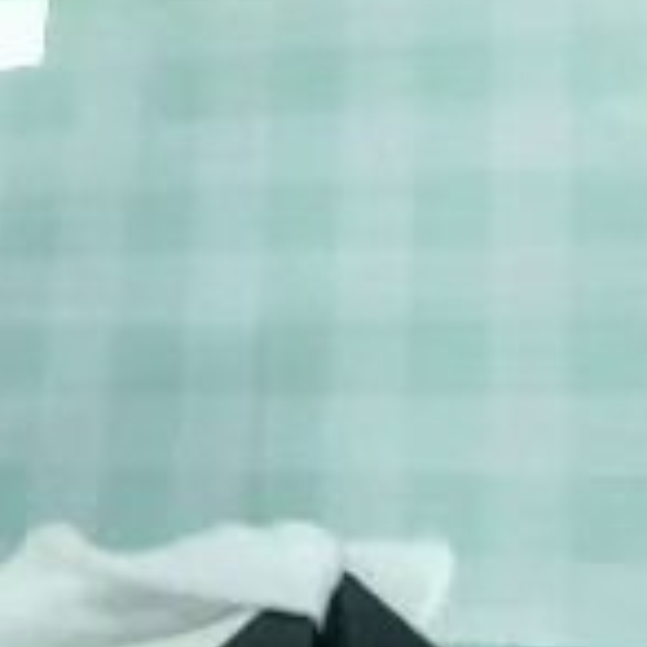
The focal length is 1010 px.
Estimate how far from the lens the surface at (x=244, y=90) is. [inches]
22.6 inches
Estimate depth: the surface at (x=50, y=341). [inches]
22.1 inches
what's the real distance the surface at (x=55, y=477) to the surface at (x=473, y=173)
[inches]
10.8 inches
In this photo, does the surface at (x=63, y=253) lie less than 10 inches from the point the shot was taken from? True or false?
false
